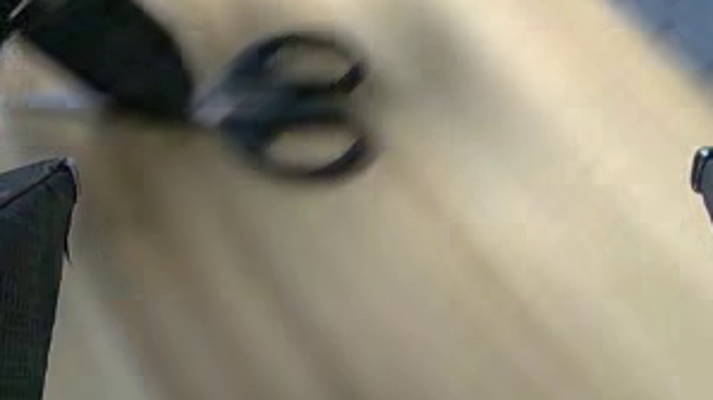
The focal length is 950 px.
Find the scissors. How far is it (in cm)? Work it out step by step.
Position in the image: (283, 89)
Opposite edges: (199, 105), (345, 105)
Size in the image = 345 − 199 = 146 px
True size ≈ 5.4 cm
Distance from the camera = focal length × true size / size in the image = 950 × 5.4 / 146 = 35.1 cm
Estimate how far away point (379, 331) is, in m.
0.302
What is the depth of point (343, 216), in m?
0.324
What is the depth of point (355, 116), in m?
0.348
